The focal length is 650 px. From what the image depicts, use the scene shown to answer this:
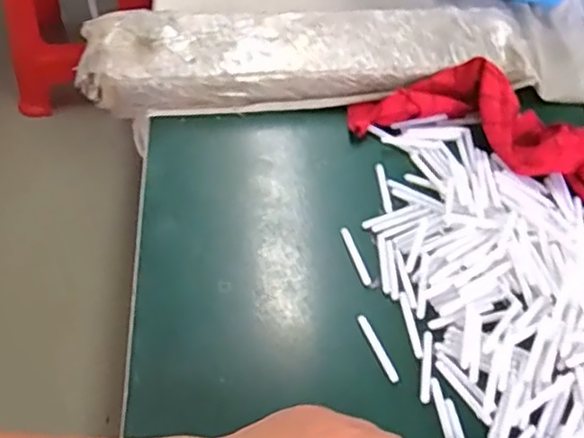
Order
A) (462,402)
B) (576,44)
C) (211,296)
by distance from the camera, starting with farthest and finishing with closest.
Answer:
1. (576,44)
2. (211,296)
3. (462,402)

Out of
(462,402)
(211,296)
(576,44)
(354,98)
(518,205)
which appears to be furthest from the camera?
(576,44)

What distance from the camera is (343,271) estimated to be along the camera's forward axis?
544mm

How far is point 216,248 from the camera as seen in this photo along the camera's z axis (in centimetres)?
55.1

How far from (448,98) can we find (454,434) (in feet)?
1.12

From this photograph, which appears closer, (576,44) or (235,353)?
(235,353)

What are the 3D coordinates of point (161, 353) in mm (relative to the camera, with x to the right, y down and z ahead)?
(-98, 101, 488)

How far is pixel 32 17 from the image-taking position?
145.1 centimetres

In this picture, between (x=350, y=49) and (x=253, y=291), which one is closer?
(x=253, y=291)

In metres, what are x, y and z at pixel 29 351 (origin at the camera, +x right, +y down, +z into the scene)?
(-0.582, 0.294, 1.437)

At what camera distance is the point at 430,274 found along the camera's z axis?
21.34 inches

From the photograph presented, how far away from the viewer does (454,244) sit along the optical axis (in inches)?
21.97

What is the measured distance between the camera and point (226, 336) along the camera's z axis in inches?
19.62

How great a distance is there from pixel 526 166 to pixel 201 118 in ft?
1.03

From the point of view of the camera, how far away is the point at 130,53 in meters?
0.64

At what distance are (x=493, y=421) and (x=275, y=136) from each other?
33.5cm

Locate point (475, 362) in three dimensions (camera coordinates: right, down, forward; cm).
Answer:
(14.0, 10.9, 48.9)

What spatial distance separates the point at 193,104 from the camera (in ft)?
2.12

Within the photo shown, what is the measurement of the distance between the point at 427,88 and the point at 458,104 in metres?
0.04

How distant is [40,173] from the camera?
1.47 meters

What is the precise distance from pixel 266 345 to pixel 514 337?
193 millimetres

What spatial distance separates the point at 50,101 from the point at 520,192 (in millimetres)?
1301

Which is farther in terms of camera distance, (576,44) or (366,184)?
(576,44)
